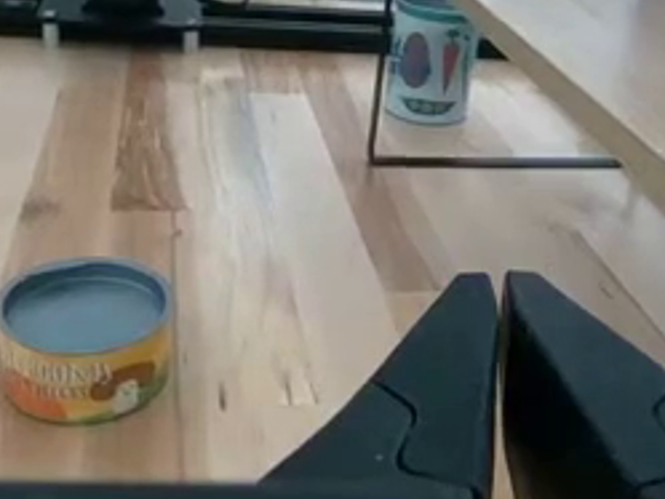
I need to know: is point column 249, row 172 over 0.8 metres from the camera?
no
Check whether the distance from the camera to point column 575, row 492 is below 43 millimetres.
no
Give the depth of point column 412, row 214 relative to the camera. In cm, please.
51.2 centimetres or so.
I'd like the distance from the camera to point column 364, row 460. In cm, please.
Roughly 6.3 centimetres.
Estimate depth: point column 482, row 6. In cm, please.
36.9 centimetres.
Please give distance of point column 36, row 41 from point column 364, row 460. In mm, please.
Looks like 716 millimetres.
